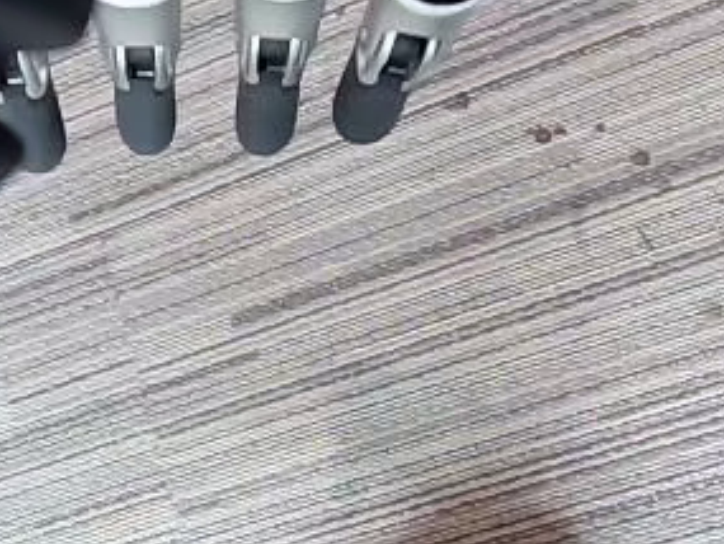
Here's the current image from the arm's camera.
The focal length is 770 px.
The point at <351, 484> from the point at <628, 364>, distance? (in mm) 220
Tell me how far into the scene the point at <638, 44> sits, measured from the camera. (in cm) 66.7
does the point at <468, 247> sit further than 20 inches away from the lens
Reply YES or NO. YES.
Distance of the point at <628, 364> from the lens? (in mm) 625
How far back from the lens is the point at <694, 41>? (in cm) 66.7
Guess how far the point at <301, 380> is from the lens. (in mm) 622
